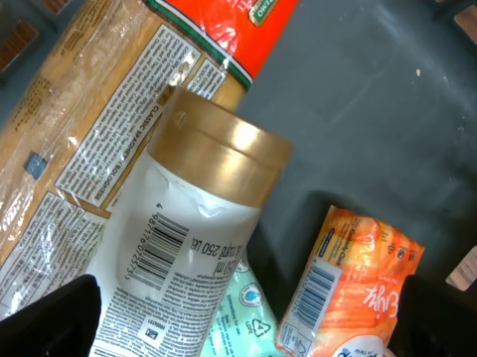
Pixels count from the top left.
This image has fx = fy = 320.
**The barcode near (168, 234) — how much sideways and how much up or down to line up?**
2.5 centimetres to the left, 0.8 centimetres up

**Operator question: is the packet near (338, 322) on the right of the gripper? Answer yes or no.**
yes

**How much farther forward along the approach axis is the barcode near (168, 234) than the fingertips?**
about 1.8 centimetres

